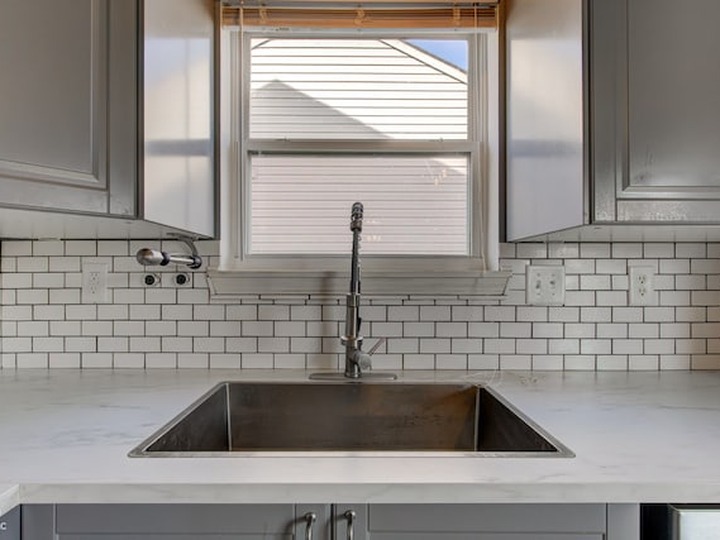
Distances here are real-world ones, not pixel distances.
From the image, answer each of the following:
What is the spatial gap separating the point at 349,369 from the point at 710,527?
2.79ft

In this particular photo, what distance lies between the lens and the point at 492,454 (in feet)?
2.77

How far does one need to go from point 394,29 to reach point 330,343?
965 millimetres

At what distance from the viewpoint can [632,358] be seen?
1540 millimetres

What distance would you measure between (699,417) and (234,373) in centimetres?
111

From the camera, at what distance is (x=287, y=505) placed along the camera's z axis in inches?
29.9

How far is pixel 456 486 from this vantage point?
2.42 feet

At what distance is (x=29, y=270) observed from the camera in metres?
1.52

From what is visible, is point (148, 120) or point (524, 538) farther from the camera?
point (148, 120)

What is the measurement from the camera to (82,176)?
96 centimetres

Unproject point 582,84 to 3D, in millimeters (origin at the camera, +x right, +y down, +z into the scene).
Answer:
(440, -368, 1035)

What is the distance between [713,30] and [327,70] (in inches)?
39.7

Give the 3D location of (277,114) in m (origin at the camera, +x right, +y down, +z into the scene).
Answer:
(-0.26, -0.49, 1.64)

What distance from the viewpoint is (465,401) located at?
1364 millimetres

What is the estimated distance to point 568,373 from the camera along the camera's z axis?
1497 mm

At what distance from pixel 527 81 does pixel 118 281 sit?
1260 millimetres

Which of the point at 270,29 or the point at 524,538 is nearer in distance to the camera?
the point at 524,538

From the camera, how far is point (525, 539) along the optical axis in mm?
777

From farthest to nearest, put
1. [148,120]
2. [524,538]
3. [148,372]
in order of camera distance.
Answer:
[148,372] > [148,120] > [524,538]

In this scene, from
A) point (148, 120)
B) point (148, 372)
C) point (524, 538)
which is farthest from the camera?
point (148, 372)

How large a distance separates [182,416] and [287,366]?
0.51m

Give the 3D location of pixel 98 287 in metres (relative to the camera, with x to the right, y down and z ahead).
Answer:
(-0.76, 0.05, 1.51)

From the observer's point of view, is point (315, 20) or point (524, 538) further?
point (315, 20)
